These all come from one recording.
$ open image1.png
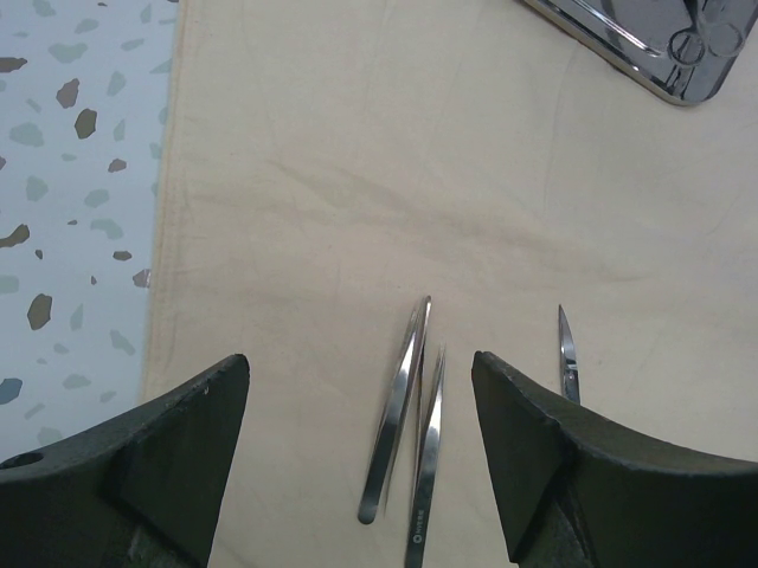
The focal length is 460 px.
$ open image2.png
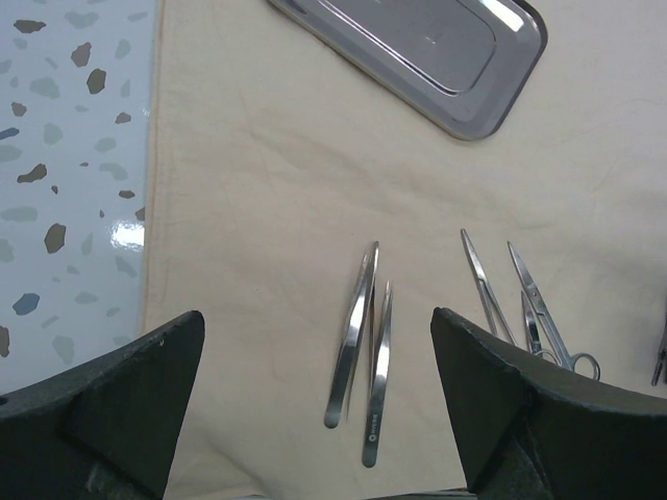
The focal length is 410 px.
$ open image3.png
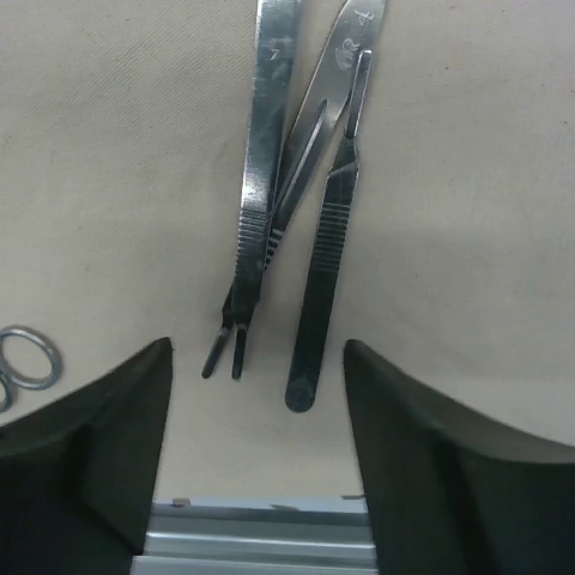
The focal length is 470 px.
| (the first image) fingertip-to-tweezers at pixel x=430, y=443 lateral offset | 0.034 m right |
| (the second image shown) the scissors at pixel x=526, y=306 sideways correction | 0.161 m right |
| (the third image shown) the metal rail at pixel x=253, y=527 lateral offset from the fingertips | 0.003 m left |
